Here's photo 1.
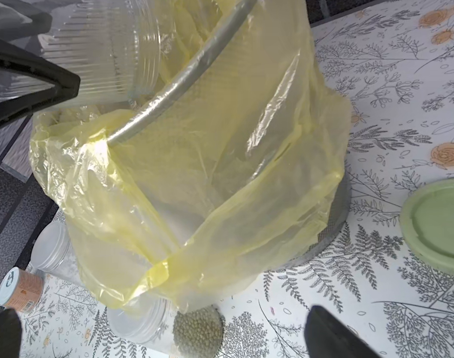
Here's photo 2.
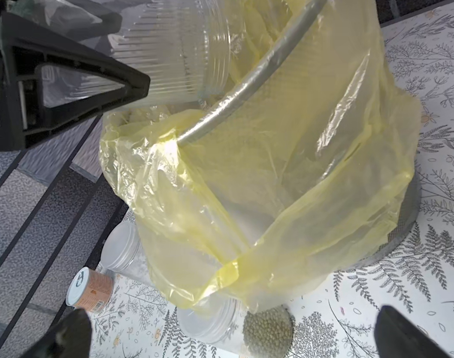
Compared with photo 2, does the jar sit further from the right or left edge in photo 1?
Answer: Right.
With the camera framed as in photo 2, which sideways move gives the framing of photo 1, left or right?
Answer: Right.
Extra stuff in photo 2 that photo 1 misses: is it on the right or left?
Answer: Left.
